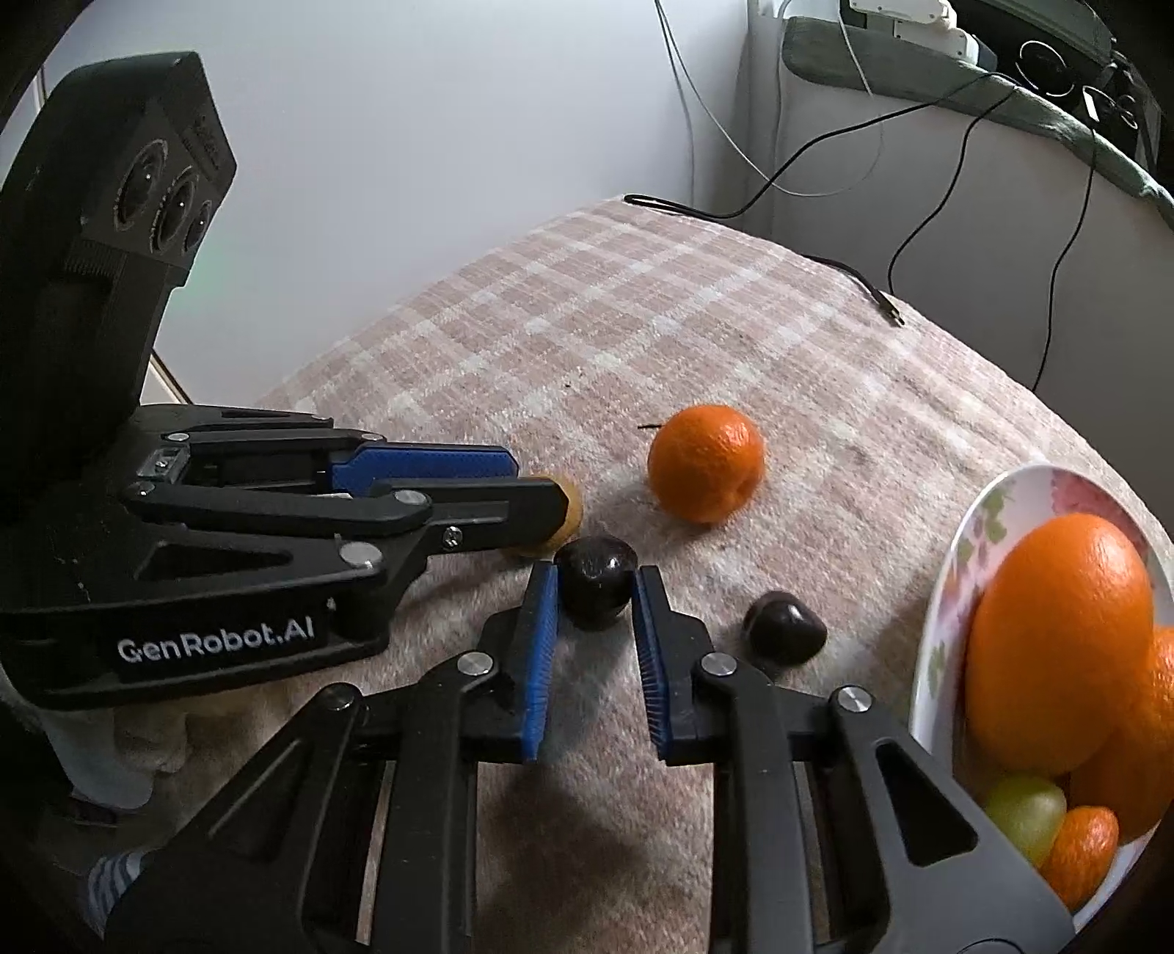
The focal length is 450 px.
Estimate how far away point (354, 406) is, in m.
0.20
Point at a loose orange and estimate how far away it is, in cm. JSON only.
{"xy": [706, 461], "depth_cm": 12.8}
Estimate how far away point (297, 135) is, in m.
0.17
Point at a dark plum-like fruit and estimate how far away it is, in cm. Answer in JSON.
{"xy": [595, 584], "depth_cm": 11.8}
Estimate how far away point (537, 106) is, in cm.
25.6
